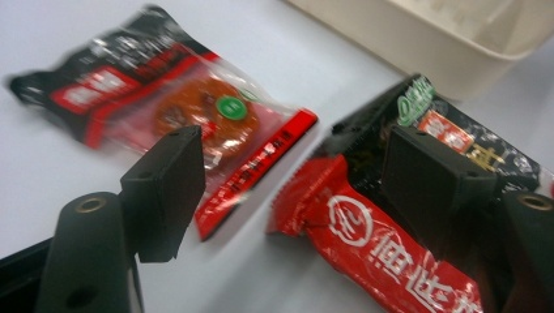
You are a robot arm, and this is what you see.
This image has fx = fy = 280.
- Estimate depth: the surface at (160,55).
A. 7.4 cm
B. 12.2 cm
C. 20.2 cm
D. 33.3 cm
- C
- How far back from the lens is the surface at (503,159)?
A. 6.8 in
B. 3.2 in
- A
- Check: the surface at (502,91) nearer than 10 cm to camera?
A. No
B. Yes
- A
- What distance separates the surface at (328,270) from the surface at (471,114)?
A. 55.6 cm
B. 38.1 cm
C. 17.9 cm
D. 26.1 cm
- C
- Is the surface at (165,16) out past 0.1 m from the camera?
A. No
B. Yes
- B
